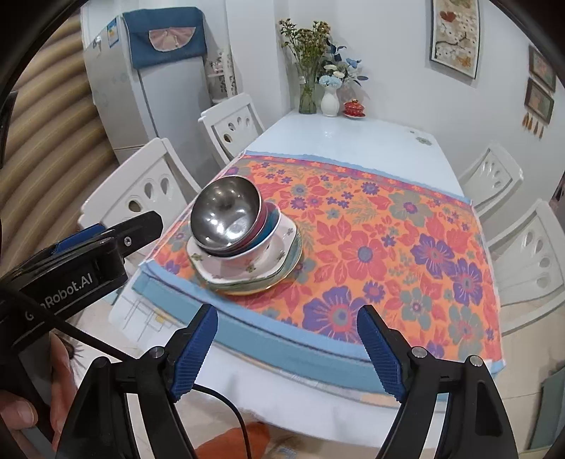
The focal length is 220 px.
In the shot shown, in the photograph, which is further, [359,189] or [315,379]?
[359,189]

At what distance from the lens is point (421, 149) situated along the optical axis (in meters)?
0.704

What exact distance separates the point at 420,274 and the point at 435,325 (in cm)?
10.4

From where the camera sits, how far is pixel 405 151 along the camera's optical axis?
67.9 cm

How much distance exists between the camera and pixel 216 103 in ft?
3.313

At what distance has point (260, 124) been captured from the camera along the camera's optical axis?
890 millimetres

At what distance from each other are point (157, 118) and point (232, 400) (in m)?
1.200

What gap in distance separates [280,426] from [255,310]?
18.5 centimetres

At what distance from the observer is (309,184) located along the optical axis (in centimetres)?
52.6

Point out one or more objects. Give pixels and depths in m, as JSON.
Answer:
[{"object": "white vase", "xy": [330, 100], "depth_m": 0.843}, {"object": "steel bowl", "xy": [224, 215], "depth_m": 0.321}, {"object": "red lidded cup", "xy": [355, 107], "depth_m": 0.841}, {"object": "white flowered bowl", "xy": [261, 248], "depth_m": 0.315}, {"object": "white table", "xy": [339, 135], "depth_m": 0.750}]

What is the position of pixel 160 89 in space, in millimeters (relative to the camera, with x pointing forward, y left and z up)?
(740, 627, 815)

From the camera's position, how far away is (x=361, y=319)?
4.38 inches

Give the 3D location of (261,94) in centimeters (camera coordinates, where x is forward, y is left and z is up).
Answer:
(85.7, 11.1, 76.4)

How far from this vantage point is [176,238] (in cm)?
44.0

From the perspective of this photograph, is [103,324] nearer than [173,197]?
No

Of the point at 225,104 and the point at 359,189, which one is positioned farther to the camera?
the point at 225,104

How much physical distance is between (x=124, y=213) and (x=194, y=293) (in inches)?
12.14

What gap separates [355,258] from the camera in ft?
1.257
